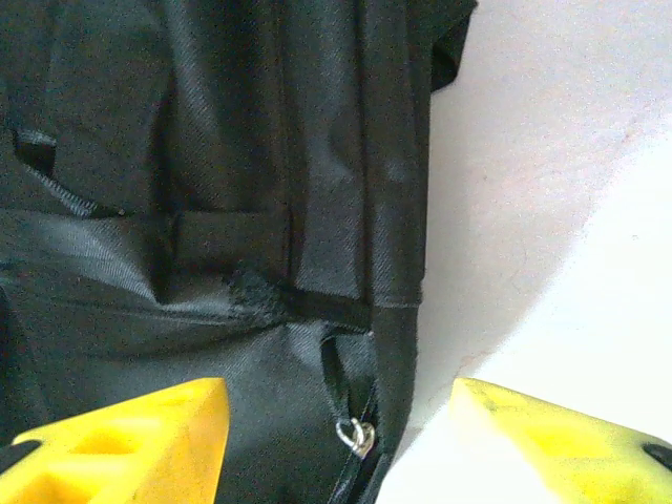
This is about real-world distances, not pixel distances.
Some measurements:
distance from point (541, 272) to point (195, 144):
15.9 cm
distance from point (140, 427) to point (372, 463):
10.6 cm
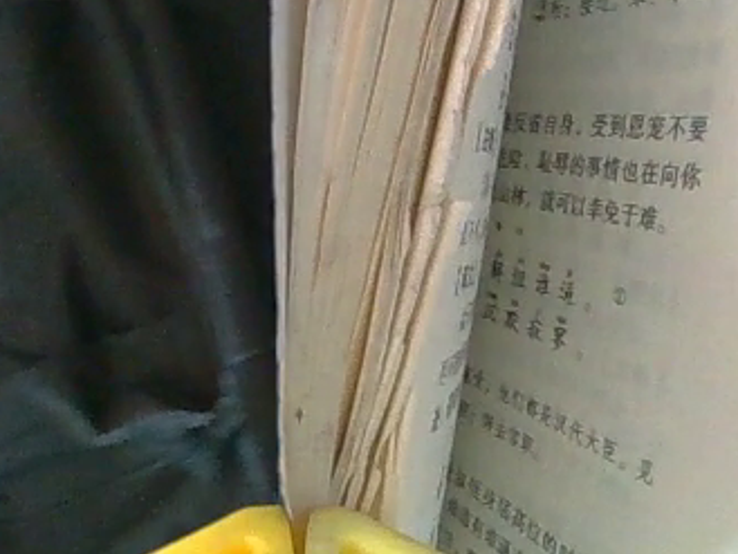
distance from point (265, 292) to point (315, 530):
20.9 cm
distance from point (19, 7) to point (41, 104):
4.4 cm
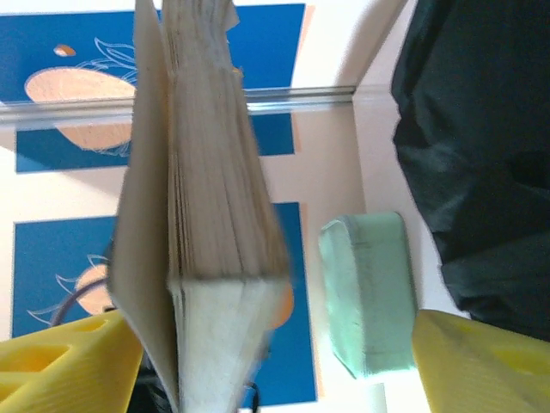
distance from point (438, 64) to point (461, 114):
3.7 cm
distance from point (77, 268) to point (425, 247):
66.3 cm
